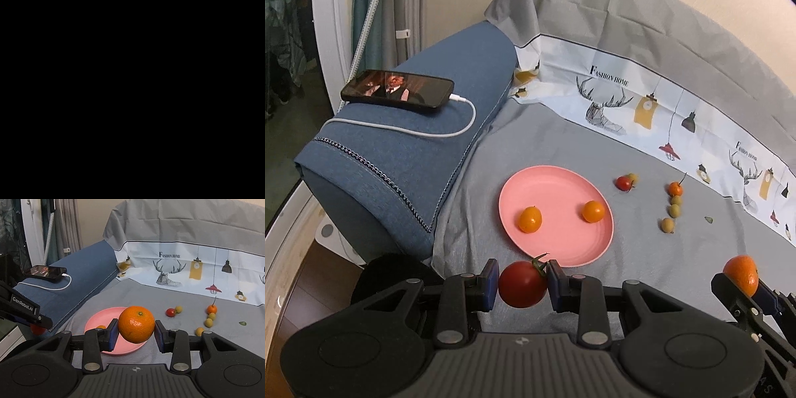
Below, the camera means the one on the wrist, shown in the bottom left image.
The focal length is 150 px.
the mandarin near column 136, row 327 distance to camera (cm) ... 12
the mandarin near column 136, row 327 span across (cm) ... 3
